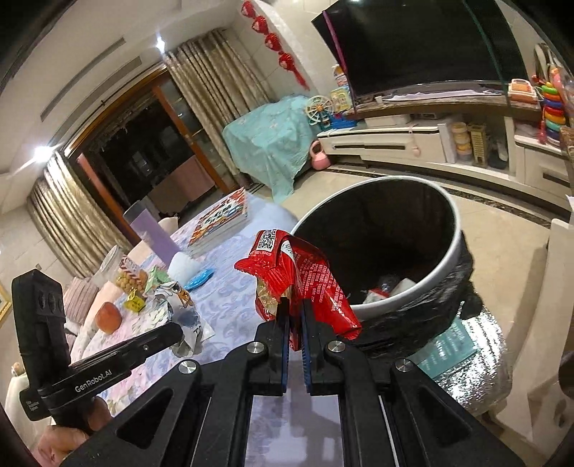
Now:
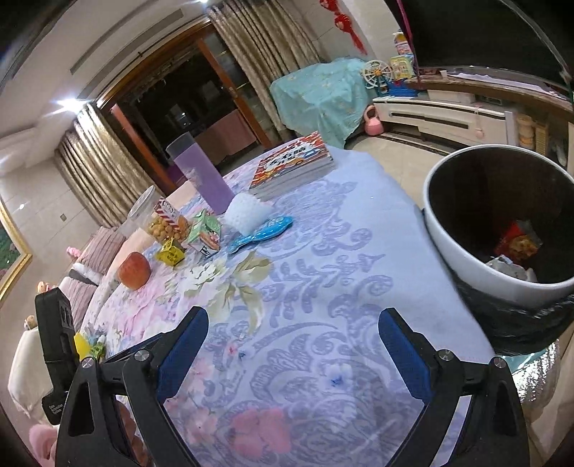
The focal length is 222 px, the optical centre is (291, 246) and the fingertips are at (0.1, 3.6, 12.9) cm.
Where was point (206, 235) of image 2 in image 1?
[157, 286]
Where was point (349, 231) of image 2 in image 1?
[239, 278]
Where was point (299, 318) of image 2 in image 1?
[207, 340]
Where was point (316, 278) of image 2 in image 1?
[217, 313]
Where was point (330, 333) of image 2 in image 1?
[223, 348]
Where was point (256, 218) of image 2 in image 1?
[189, 272]
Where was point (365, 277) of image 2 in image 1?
[241, 309]
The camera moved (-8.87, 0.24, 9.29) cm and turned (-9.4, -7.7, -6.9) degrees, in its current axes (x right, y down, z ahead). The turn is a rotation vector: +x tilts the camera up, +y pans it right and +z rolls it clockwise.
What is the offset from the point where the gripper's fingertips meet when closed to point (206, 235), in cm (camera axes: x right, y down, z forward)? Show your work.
Match in image 1: (157, 286)
Lens distortion: too large to triangulate
Depth by eye ≈ 34.3 cm
Right of the camera ≈ -13.9 cm
Down from the camera ≈ -1.9 cm
Offset = (right, down, depth) - fingertips = (-13.9, -1.9, 34.3) - (0.1, 3.6, 12.9) = (-14.0, -5.5, 21.4) cm
If I closed now, would that point be between the fingertips? no
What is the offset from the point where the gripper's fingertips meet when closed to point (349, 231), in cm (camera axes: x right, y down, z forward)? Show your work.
Match in image 1: (239, 278)
Lens distortion: small
Corrected for the turn = (239, 278) rotated by (9.4, 7.7, 6.9) degrees = (269, 237)
Disparity in x = 269 - 349 = -80 px
Pixels from centre = 269 - 291 = -22 px
Depth = (focal length · move right - pixels from centre · move ahead) / disparity = (222 · (-8.87) - (-22) · 9.29) / (-80) = (-1969.14 - (-204.38)) / (-80) = -1764.76 / (-80) = 22.1 cm
Right of the camera ≈ 5.9 cm
Down from the camera ≈ -1.6 cm
Offset = (right, down, depth) - fingertips = (5.9, -1.6, 22.1) - (0.1, 3.6, 12.9) = (5.8, -5.2, 9.2) cm
If I closed now, would that point be between the fingertips? no
